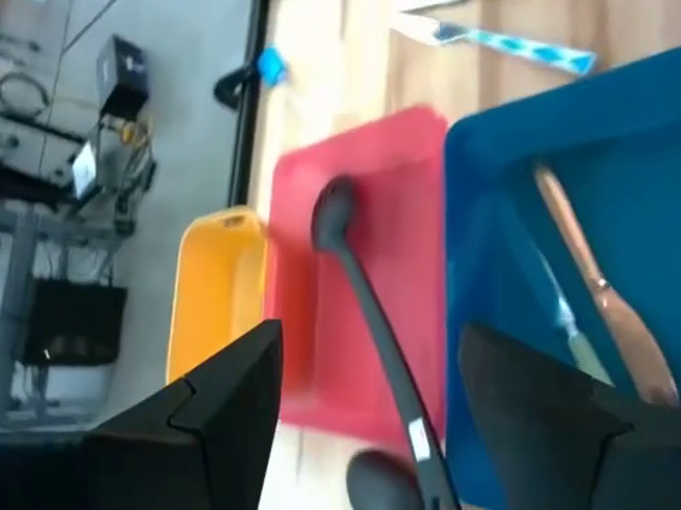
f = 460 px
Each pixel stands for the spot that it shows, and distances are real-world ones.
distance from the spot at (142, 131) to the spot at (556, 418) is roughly 2.99m
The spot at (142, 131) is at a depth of 2.69m.
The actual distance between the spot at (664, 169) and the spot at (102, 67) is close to 3.44m.
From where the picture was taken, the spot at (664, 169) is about 0.32m away.
